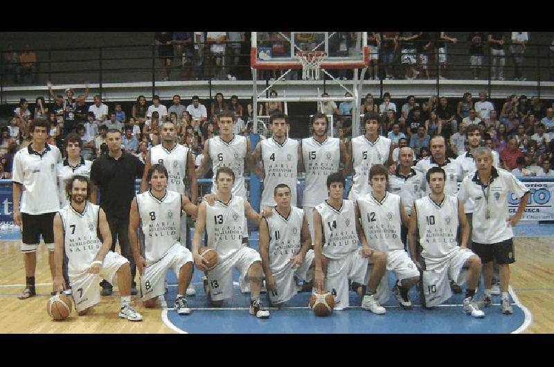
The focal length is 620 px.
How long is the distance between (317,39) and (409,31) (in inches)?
340

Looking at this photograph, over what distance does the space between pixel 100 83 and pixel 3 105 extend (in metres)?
3.48

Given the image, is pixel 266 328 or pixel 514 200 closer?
pixel 266 328

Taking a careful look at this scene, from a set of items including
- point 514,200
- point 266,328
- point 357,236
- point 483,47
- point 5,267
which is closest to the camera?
point 266,328

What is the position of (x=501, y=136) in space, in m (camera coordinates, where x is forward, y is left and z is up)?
(15.42, -5.58, 1.18)

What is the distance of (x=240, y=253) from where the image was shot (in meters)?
6.86

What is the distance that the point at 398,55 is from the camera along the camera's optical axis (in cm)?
1767

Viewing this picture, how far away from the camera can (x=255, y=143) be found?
9.83 metres

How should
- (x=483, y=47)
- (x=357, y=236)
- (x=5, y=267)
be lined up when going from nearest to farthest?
(x=357, y=236)
(x=5, y=267)
(x=483, y=47)

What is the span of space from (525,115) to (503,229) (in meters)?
11.0

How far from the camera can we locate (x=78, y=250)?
21.6 feet

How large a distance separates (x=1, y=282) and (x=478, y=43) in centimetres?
1436

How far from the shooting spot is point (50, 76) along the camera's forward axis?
20.8m

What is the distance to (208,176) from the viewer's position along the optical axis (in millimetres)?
12625

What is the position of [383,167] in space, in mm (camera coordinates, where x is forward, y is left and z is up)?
(6922, -1193, 174)

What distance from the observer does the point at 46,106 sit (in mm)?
17688

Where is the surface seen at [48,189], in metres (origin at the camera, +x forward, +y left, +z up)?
(7.41, 2.73, -0.07)

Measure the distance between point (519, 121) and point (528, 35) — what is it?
15.3 feet

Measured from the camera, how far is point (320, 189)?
307 inches

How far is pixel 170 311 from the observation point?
21.8 feet

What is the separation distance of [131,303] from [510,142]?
35.9 ft

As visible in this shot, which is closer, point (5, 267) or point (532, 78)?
point (5, 267)

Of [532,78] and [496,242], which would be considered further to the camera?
[532,78]
